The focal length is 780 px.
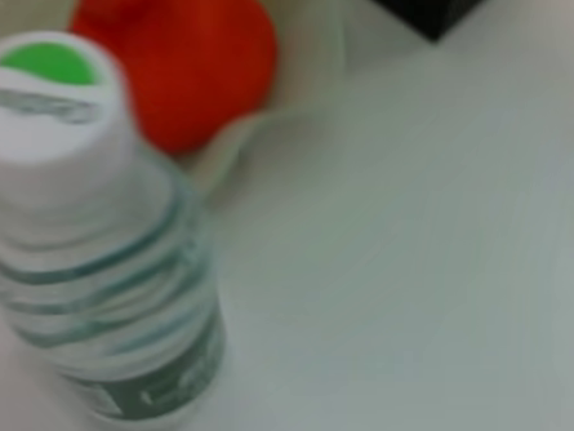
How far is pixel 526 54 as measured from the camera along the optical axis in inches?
15.68

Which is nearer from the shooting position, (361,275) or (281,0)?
(361,275)

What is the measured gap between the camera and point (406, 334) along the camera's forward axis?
32.0cm

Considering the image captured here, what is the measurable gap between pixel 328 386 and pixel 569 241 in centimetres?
12.7

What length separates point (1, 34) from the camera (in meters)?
0.39

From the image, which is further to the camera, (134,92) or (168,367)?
(134,92)

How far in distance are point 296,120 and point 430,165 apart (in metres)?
0.07

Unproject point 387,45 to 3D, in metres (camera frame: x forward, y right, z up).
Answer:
(0.398, 0.050, 0.085)

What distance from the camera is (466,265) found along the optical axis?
33.7 cm

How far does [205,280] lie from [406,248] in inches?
5.09

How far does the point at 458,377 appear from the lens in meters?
0.31

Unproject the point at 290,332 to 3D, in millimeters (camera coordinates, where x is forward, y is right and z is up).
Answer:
(319, 2, -48)

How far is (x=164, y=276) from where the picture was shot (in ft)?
0.70

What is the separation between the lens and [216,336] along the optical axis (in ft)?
0.88

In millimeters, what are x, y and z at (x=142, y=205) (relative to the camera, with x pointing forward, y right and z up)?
(199, -36, 2)

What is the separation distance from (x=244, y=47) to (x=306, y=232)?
3.23 inches

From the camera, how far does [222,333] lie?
290mm

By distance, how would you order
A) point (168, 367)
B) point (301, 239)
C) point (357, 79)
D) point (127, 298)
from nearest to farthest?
1. point (127, 298)
2. point (168, 367)
3. point (301, 239)
4. point (357, 79)

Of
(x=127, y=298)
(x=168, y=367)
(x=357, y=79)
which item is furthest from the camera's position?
(x=357, y=79)

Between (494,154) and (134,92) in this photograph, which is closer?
(134,92)

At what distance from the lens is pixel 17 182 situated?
174 millimetres

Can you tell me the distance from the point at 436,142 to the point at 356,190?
0.05m

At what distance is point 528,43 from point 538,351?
167 millimetres
